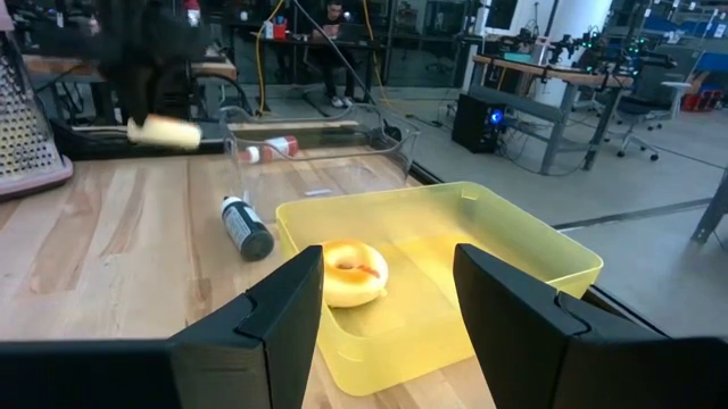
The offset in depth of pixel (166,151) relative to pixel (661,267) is -142.1 centimeters.
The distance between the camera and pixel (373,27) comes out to 425.8 centimeters.
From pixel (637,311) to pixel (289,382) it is 38.5 centimeters.
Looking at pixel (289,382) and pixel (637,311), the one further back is pixel (637,311).
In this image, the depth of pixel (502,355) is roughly 7.9 centimeters.
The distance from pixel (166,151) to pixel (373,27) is 414.7 centimeters.
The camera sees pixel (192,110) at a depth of 61.6 centimeters.
